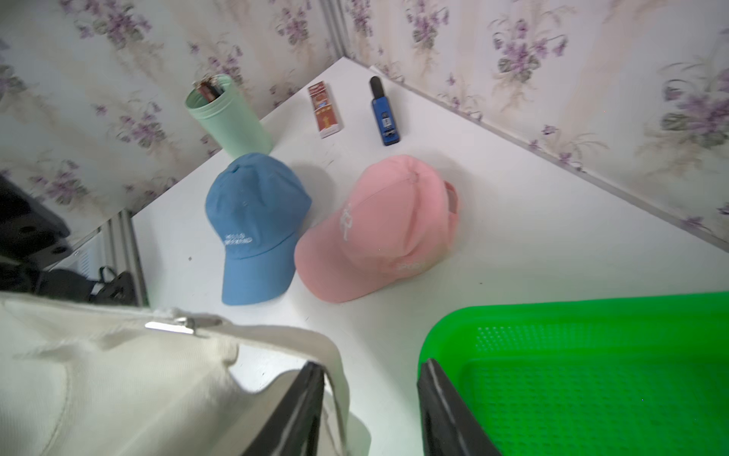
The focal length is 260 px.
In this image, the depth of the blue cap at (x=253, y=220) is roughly 16 inches.
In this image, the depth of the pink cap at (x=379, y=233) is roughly 14 inches.
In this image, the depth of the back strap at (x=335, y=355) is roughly 4 inches.
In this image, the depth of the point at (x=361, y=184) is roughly 15 inches.
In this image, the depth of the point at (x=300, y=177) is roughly 22 inches.
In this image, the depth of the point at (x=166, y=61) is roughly 23 inches.
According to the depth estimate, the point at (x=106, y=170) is 24 inches from the camera.
